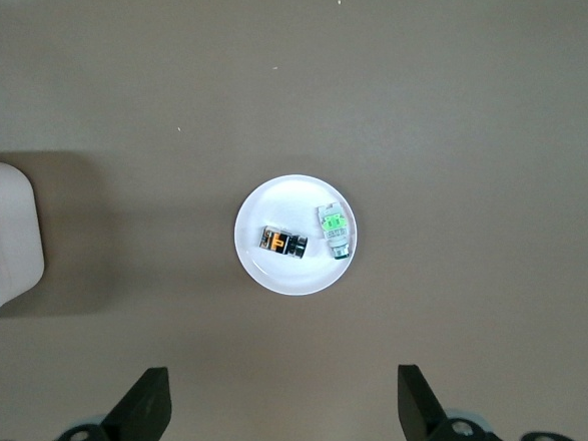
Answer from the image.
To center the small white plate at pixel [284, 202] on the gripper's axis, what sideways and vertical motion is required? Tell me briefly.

Move the gripper 2.1cm left and 5.4cm up.

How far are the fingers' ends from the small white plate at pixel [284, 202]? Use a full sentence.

Measured at the fingertips, my distance to the small white plate is 43.6cm.

